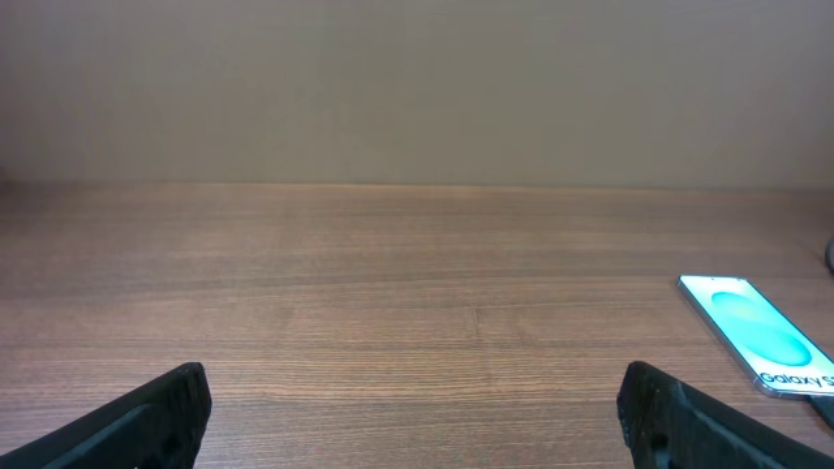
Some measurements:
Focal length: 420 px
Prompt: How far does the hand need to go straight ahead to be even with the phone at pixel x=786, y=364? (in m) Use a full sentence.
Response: Projected onto the approach axis, the distance from the fingertips to the phone at pixel x=786, y=364 comes to 0.180 m.

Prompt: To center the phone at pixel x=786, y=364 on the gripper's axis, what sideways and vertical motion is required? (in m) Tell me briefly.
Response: Go 0.289 m right and 0.162 m down.

